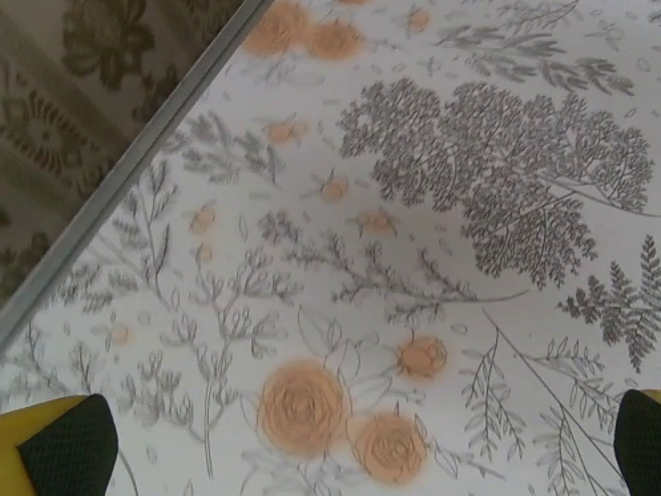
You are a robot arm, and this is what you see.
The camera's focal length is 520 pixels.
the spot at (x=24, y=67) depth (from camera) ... 27.2 cm
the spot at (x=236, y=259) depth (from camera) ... 25.8 cm
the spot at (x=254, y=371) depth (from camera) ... 23.6 cm
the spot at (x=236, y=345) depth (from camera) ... 24.2 cm
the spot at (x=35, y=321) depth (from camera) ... 26.5 cm
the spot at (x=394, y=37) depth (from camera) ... 29.3 cm
